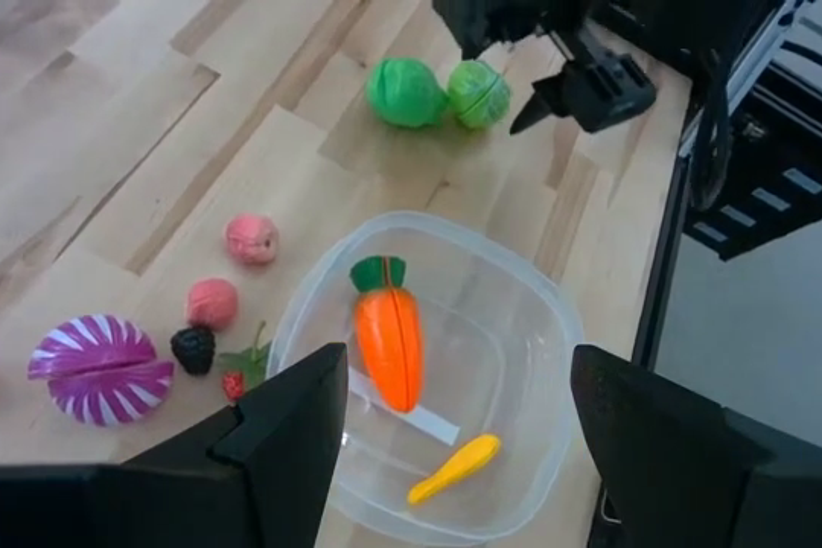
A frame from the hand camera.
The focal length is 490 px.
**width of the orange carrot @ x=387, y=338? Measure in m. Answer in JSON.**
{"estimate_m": 0.038}

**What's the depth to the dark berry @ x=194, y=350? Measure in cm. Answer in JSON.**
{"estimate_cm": 26.7}

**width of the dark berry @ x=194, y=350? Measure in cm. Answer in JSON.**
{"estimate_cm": 2.1}

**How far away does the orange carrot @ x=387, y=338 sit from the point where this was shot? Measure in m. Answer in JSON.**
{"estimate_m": 0.278}

